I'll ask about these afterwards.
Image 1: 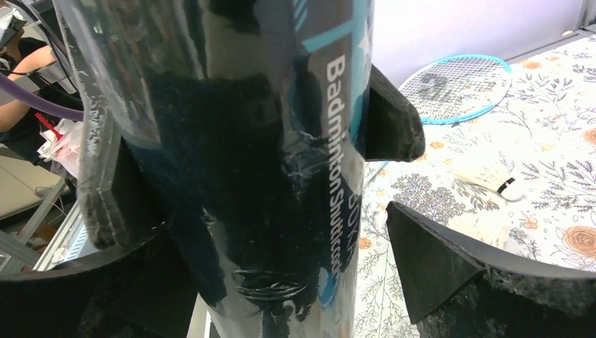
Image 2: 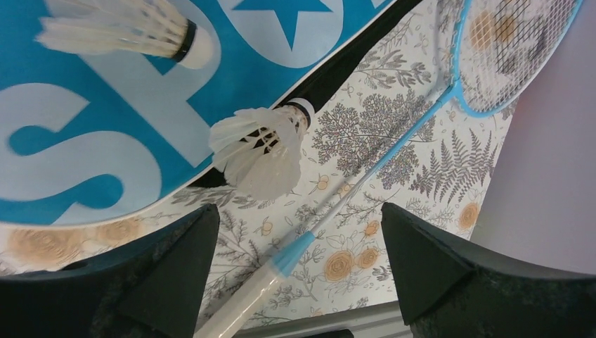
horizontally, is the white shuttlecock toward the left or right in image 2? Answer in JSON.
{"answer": "left"}

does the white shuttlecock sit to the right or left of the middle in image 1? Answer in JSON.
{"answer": "right"}

